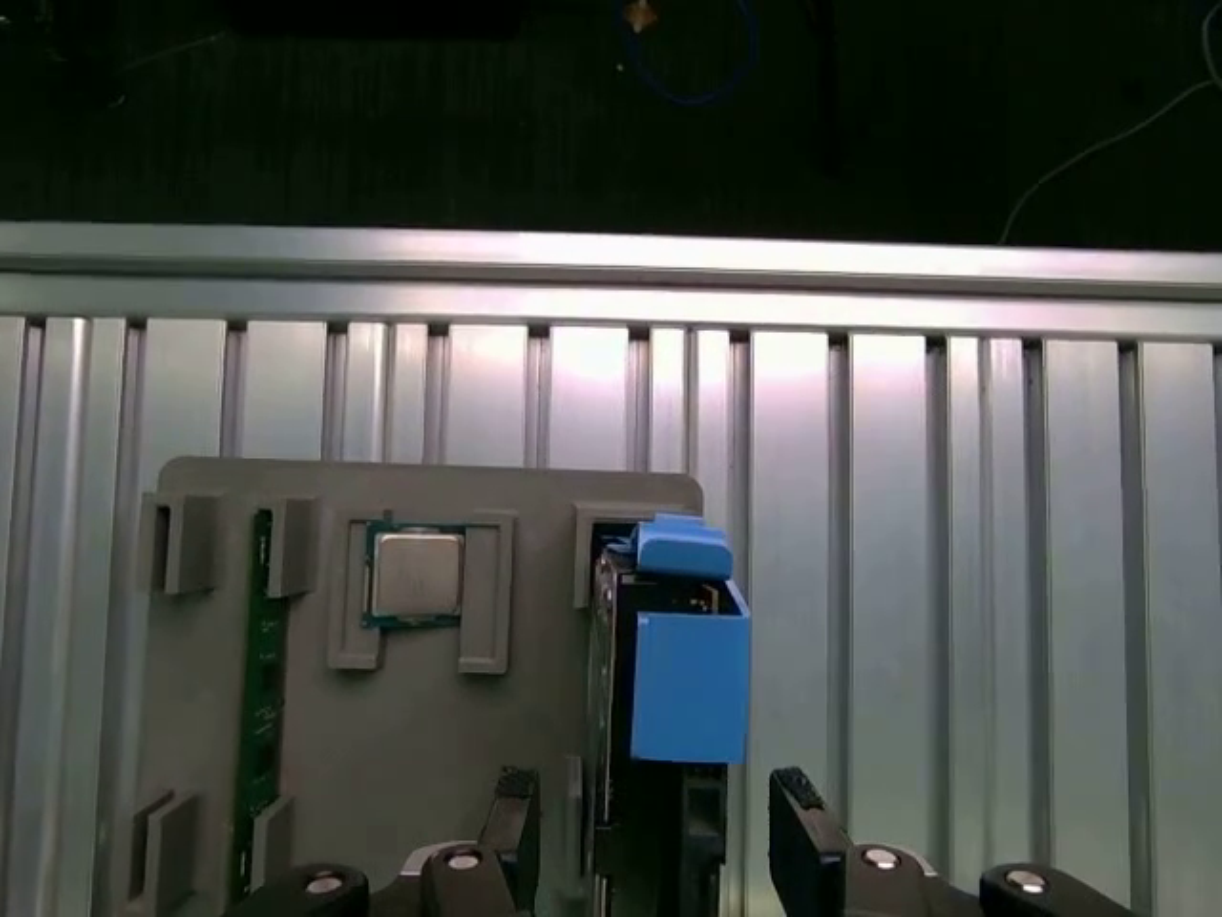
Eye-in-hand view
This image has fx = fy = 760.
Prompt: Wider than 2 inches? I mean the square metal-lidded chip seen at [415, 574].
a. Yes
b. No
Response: b

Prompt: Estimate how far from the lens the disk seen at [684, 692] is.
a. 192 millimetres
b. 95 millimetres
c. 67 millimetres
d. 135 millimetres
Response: d

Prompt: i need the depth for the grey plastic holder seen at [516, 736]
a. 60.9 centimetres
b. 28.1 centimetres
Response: b

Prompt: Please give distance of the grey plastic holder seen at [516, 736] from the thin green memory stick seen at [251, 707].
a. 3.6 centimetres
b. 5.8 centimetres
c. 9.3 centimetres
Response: c

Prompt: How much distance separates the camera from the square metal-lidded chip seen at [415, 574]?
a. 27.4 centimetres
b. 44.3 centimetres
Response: a

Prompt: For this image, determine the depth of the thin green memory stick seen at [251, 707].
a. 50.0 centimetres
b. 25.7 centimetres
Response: b

